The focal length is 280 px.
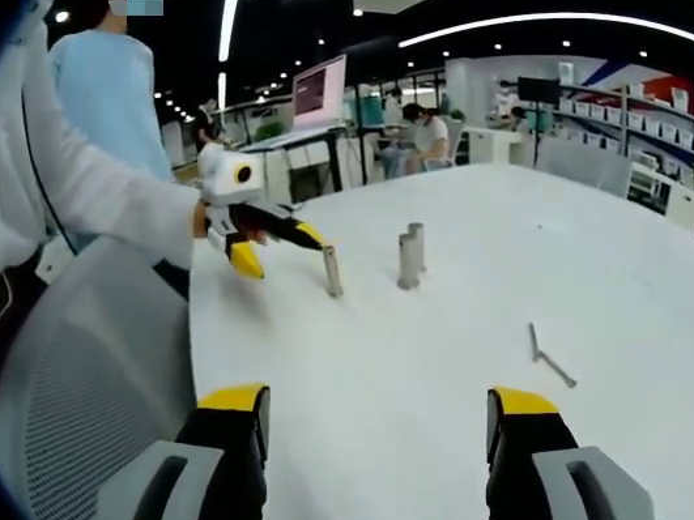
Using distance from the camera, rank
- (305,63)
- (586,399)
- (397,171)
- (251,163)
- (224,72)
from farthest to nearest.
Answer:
(305,63) → (224,72) → (397,171) → (251,163) → (586,399)

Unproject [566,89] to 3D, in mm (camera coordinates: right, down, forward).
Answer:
(3957, -3264, 3155)

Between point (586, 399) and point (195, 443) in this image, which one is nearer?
point (195, 443)

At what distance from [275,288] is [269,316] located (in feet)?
0.198

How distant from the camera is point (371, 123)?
1821 mm

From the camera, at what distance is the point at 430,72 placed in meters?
4.685

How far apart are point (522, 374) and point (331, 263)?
22.5 centimetres

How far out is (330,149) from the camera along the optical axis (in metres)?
0.978

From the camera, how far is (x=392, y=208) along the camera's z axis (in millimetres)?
580

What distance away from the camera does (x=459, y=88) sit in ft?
14.879

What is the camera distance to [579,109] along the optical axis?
10.157 ft

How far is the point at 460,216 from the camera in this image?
1.664 feet

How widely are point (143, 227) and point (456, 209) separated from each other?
564 millimetres

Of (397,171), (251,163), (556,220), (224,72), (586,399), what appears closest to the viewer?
(586,399)

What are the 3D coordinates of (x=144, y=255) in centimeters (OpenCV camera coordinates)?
(-29.0, -0.9, 31.9)

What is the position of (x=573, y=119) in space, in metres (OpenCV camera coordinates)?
(4.073, -2.681, 3.320)

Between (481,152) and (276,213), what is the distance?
3.556m

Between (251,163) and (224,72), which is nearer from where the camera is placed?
(251,163)

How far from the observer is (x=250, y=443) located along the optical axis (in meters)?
0.096

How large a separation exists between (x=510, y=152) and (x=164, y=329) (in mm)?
4198

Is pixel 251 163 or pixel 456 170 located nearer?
pixel 251 163

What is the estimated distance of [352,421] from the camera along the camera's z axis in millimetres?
184

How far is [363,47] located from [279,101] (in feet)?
12.585
